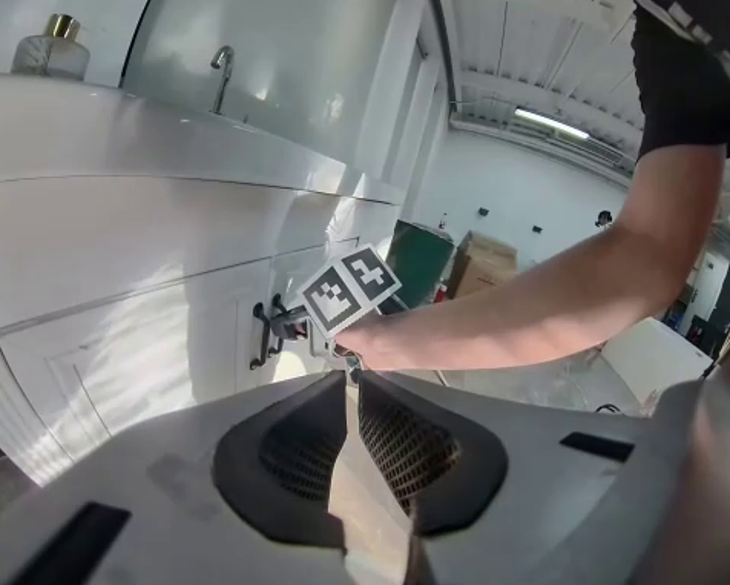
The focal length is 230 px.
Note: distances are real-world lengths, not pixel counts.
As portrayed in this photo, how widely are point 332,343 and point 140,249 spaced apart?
0.680 feet

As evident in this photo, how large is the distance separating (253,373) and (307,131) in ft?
3.752

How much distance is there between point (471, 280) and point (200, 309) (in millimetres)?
2158

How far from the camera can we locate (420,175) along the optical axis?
3078 millimetres

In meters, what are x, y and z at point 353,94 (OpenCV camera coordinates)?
(-0.053, -1.263, 1.168)

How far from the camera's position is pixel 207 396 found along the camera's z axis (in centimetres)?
26.6

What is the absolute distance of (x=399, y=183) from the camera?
2475mm

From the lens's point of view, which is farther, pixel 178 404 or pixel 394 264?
pixel 394 264

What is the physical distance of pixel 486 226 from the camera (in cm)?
420.2

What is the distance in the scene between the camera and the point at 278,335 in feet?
1.088

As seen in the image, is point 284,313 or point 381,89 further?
point 381,89

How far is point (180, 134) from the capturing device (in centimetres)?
9.6

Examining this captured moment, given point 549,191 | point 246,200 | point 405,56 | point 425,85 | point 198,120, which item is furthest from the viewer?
point 549,191

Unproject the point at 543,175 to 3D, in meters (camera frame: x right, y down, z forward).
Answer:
(3.459, -2.083, 3.508)

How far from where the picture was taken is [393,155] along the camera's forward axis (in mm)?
2263

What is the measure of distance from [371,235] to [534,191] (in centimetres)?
477.6

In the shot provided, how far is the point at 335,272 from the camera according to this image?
9.12 inches
